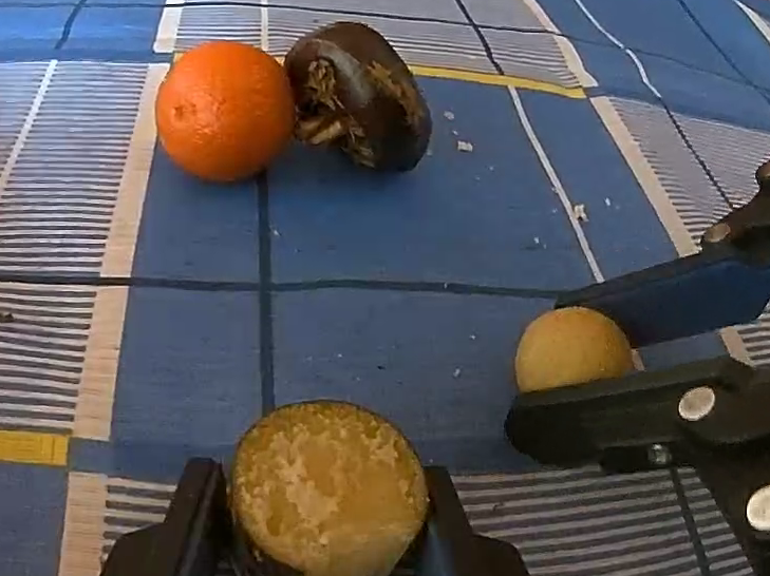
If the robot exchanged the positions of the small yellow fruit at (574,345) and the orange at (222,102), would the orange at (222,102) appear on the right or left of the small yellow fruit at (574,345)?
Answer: Right.
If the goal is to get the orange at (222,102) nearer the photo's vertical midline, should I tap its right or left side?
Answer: Left.
